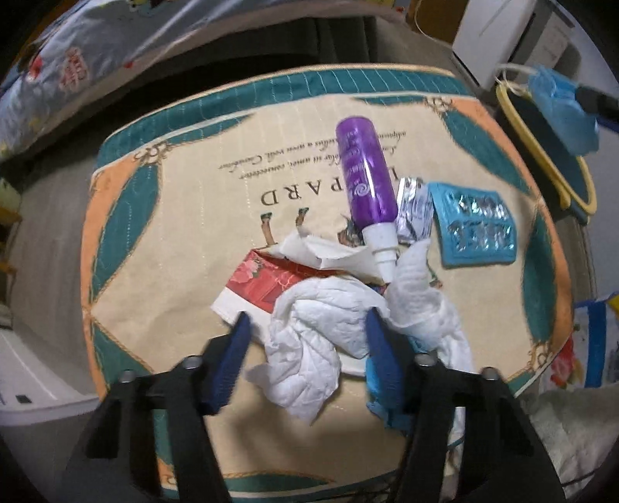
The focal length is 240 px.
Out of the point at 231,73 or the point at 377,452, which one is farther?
the point at 231,73

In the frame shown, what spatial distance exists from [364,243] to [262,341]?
0.10m

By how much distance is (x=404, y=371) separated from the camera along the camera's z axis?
0.07 metres

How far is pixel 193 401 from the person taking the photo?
0.06 meters

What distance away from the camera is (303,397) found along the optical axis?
0.12m

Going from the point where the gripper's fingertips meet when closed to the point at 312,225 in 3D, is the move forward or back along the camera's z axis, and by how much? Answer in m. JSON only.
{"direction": "forward", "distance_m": 0.038}

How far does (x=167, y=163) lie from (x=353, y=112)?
0.612 feet

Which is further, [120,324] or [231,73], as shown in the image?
[231,73]

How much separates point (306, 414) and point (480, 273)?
166mm

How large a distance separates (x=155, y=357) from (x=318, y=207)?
0.547ft

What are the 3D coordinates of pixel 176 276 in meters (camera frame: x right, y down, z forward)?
(-0.097, 0.016, 0.155)

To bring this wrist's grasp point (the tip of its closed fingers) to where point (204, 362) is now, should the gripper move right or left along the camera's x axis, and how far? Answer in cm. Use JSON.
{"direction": "left", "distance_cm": 3.8}

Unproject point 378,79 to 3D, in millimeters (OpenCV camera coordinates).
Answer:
(81, -209, 218)

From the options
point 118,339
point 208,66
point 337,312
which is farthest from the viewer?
point 208,66

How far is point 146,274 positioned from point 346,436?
18.8 cm

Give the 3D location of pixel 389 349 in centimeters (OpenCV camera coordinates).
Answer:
(3.1, 3.7, 8.5)

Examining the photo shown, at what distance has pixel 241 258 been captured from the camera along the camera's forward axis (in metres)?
0.16

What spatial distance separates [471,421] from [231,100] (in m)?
0.29

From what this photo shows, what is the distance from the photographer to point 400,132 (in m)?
0.20

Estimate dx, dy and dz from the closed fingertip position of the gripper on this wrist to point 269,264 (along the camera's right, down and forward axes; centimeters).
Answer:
(-2.4, -2.9, 1.1)

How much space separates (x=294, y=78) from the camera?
0.21 meters

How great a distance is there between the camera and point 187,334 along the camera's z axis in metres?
0.14

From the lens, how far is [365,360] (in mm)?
123

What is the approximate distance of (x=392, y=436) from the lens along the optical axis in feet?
0.40

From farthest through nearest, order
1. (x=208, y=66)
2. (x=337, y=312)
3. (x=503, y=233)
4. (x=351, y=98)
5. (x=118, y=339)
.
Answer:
(x=208, y=66), (x=351, y=98), (x=503, y=233), (x=118, y=339), (x=337, y=312)

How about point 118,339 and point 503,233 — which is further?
point 503,233

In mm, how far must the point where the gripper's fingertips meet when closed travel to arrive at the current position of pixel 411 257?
69
